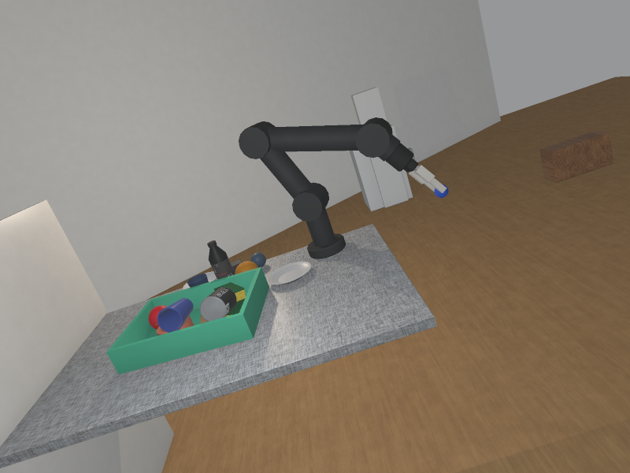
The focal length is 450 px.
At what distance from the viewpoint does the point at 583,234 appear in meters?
2.37

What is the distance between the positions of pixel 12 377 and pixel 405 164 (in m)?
1.25

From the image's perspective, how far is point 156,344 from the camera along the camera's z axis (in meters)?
1.20

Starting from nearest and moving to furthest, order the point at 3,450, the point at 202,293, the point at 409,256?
the point at 3,450 < the point at 202,293 < the point at 409,256

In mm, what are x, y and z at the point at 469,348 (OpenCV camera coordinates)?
(633, 459, 1830)

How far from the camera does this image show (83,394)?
3.919 feet

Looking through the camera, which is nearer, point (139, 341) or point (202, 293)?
point (139, 341)

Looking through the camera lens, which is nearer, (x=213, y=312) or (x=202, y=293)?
(x=213, y=312)

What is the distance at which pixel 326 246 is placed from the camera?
153.0 cm

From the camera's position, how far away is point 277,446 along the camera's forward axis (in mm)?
1674

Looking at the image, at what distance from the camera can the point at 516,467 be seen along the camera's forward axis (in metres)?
1.29

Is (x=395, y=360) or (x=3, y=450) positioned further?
(x=395, y=360)

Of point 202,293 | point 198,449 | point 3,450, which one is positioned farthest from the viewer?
point 198,449

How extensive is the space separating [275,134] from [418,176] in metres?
0.48

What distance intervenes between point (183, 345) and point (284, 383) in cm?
93.4

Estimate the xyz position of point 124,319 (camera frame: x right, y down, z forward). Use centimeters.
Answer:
(-68.8, 29.9, 161.3)

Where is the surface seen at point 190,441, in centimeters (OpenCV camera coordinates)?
(-51.9, 85.3, 186.1)

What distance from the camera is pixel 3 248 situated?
1.31 metres

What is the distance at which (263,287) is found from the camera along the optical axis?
54.74 inches

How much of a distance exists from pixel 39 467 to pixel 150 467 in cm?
57.7

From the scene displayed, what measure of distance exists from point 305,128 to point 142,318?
781mm

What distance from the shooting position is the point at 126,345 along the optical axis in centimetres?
120.8

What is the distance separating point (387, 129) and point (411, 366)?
1011 mm
